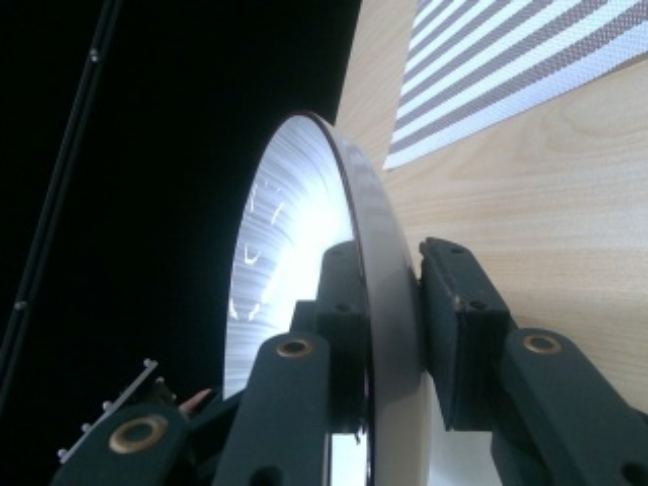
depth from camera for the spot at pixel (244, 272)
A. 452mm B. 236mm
B.

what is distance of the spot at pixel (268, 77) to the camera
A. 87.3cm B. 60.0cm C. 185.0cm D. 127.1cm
D.

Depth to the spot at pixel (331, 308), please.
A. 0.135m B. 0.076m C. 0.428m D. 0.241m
B.

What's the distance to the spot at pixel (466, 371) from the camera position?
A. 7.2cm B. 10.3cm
A.

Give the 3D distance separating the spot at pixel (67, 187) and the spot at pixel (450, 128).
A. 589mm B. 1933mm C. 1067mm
C.

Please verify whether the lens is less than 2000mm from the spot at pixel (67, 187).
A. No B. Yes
B.

